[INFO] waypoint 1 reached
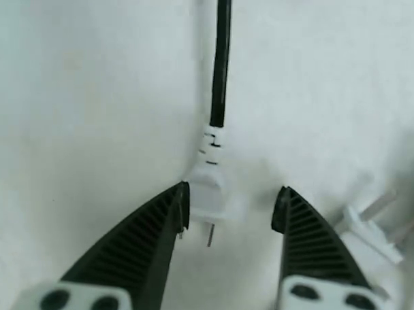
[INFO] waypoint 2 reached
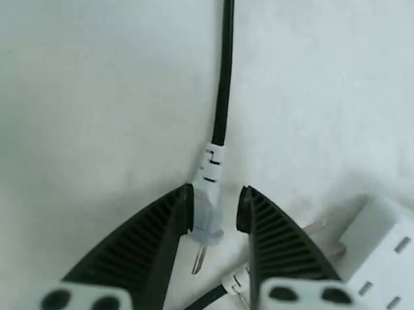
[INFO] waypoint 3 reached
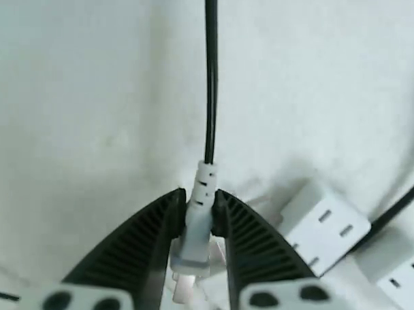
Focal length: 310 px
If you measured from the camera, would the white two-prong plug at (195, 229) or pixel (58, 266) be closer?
the white two-prong plug at (195, 229)
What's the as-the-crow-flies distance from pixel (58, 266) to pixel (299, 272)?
0.153 meters
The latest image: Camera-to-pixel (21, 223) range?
0.175 meters
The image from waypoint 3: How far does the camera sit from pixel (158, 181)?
0.163 meters
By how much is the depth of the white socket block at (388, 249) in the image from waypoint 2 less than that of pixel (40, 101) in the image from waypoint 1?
0.020 meters
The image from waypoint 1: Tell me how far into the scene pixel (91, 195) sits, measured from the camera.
0.156 meters
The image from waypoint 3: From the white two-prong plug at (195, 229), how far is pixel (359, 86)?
0.099 meters
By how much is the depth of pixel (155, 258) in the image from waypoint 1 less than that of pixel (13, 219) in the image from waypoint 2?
0.063 meters
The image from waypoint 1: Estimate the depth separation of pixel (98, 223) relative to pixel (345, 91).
0.035 meters
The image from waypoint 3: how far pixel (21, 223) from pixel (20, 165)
0.036 meters
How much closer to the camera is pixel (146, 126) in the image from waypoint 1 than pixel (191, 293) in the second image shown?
0.021 meters
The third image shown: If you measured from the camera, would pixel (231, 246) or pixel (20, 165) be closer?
pixel (231, 246)
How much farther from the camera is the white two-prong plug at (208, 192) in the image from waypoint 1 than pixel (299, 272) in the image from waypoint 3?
0.058 meters
